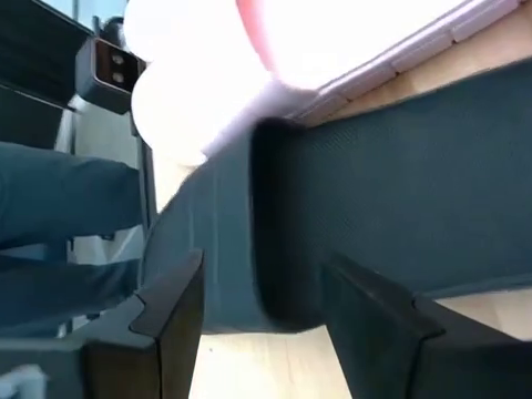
[request] hmm, the black slide seen at (x=425, y=187)... left of my hand or right?
[reply] Right
[request] What's the z-distance of the black slide seen at (x=425, y=187) from the camera? I need it in cm.
[reply] 14.2 cm
[request] Where does the black slide seen at (x=425, y=187) lie vertically with respect to the gripper's line of approach, according to the wrist camera? I need it in cm.
[reply] 1.1 cm up
